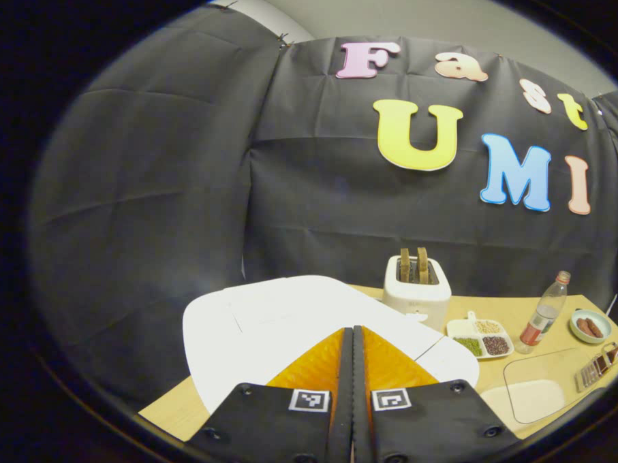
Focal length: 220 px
Which of these two is further from the camera: the spot at x=307, y=88, the white toaster located at x=417, y=293? -> spot at x=307, y=88
What's the camera's distance to the spot at x=311, y=149 in inches? No need to be exact. Leave out the unit. -> 33
Let me know the depth of the spot at x=181, y=303. Measure in inches. No need to be exact. Leave out the unit. -> 28
